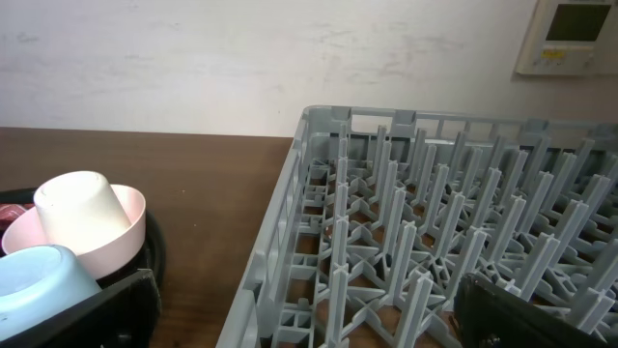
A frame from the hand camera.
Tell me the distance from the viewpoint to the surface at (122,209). It's about 0.327m away.
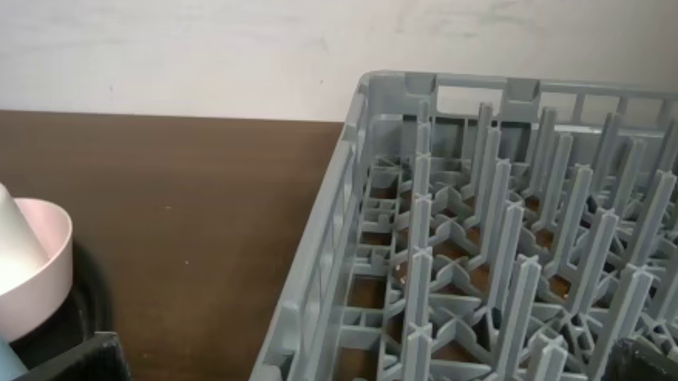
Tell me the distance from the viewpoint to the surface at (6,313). It's about 0.304m away.
